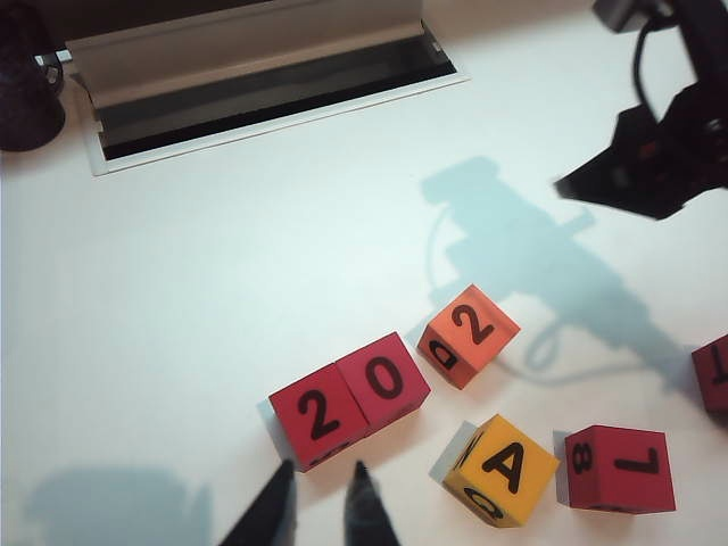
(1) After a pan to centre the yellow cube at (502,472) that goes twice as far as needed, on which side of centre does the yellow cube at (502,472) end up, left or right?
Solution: left
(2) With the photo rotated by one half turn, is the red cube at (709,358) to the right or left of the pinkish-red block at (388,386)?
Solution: left
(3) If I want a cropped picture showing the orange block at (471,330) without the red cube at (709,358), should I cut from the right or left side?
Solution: right
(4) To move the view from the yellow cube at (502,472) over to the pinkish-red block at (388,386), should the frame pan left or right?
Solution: left
